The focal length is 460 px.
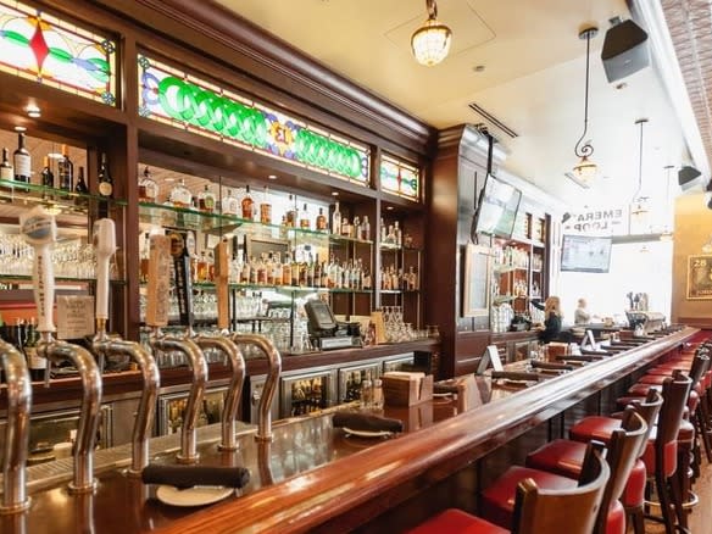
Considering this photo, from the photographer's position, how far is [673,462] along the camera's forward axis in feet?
7.87

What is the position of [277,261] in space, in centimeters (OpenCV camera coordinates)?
(-68, -5, 391)

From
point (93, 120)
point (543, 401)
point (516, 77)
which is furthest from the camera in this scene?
point (516, 77)

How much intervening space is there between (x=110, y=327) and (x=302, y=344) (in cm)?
159

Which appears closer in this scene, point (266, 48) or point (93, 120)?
point (93, 120)

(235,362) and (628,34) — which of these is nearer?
(235,362)

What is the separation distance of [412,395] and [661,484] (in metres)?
1.56

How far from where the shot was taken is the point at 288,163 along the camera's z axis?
3.64m

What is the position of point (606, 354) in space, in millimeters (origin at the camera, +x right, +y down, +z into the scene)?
(1808, 632, 3409)

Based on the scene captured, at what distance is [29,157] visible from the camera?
7.90 ft

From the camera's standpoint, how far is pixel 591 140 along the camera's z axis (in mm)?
5588

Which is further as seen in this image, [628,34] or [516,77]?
[516,77]

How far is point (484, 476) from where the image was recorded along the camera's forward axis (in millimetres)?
2022

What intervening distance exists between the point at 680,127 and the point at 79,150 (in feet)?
19.4

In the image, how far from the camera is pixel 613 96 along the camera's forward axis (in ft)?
14.2

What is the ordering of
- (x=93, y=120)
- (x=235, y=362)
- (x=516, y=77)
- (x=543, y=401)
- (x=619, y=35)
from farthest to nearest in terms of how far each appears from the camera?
(x=516, y=77)
(x=619, y=35)
(x=93, y=120)
(x=543, y=401)
(x=235, y=362)

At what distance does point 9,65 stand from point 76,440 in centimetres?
213

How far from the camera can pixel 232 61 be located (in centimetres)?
308

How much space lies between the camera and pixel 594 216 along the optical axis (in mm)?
10787

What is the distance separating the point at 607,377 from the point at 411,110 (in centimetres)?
308

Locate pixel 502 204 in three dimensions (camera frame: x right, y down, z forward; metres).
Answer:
(1.85, -0.79, 5.90)

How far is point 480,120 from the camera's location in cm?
487

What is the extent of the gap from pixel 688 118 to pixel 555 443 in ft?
14.9
